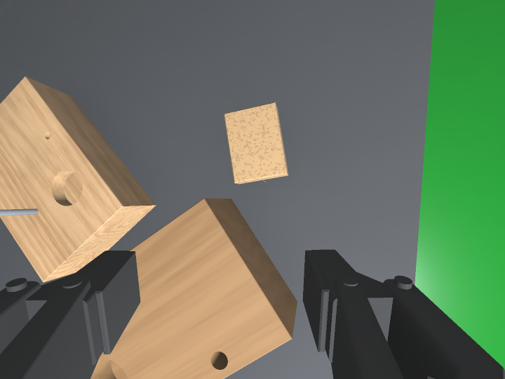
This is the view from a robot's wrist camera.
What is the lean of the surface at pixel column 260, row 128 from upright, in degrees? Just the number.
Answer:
90
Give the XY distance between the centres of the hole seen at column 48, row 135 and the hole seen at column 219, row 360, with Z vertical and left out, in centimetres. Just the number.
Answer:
23
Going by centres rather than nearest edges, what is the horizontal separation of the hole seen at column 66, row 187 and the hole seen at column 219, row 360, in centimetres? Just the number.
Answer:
18
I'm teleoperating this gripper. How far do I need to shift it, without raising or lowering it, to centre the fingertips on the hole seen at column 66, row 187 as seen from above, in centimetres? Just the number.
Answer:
17
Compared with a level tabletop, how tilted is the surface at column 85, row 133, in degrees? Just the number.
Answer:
90
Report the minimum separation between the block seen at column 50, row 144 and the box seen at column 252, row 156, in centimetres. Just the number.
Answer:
9
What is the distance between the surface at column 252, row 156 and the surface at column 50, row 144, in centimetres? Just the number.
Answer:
17
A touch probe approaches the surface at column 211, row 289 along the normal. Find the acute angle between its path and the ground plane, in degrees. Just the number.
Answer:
90
